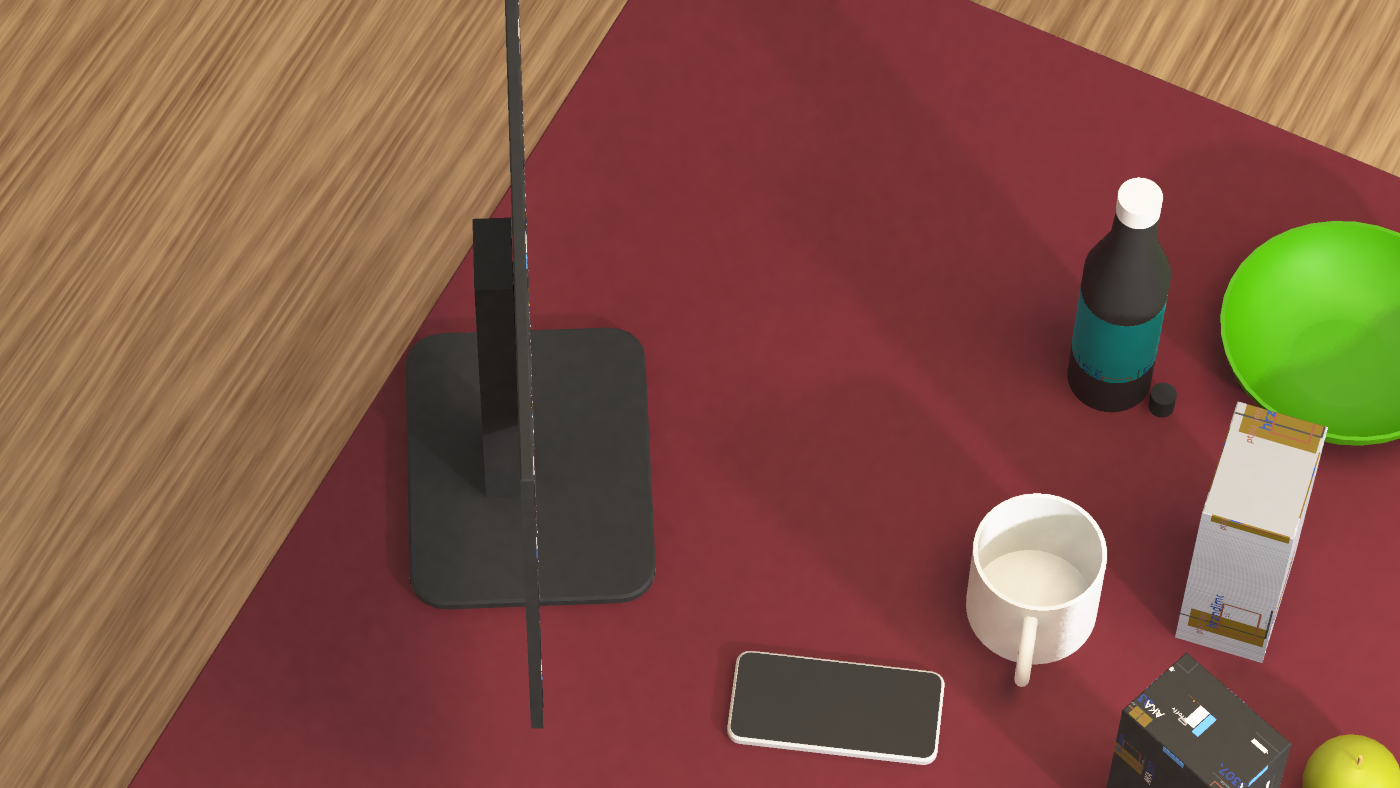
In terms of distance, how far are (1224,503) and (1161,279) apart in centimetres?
19.3

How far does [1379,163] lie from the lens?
4180 millimetres

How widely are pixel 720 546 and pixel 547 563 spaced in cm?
12.2

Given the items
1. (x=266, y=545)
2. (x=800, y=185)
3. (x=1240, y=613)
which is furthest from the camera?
(x=266, y=545)

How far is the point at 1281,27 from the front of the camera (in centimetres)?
425.9

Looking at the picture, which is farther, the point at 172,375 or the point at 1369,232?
the point at 172,375

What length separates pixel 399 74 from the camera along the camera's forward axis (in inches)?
166.09

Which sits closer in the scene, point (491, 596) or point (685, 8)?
point (491, 596)

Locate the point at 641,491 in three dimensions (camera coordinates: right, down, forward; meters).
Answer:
(-0.041, 0.068, 3.145)

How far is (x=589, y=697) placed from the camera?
3.07m

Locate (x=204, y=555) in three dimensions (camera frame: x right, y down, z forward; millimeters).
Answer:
(-434, 141, 3951)

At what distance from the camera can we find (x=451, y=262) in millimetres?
4112

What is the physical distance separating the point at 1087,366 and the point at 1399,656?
11.61 inches

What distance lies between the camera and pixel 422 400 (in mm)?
3181

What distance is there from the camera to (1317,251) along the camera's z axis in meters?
3.23

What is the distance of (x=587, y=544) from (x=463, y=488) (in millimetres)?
97

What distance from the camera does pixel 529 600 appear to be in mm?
2783
